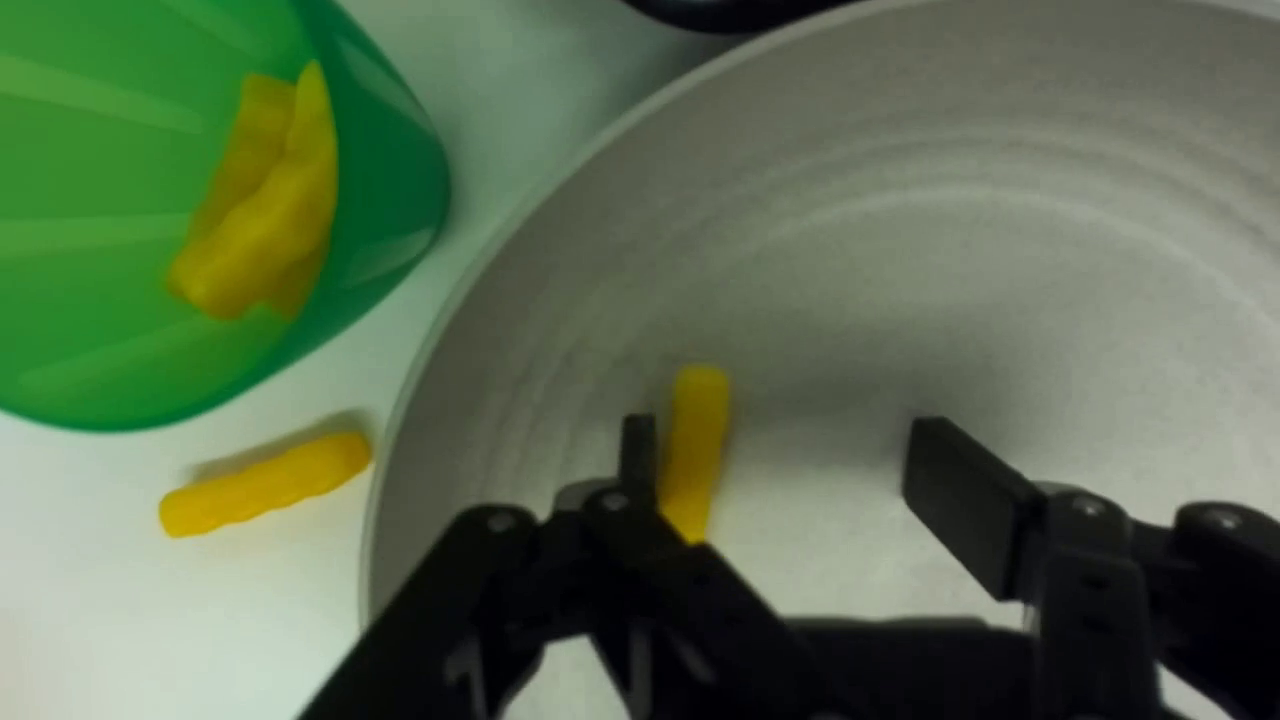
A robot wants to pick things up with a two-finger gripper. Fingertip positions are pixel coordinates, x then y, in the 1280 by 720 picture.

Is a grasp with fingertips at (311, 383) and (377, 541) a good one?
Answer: No

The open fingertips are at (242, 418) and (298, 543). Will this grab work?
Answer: Yes

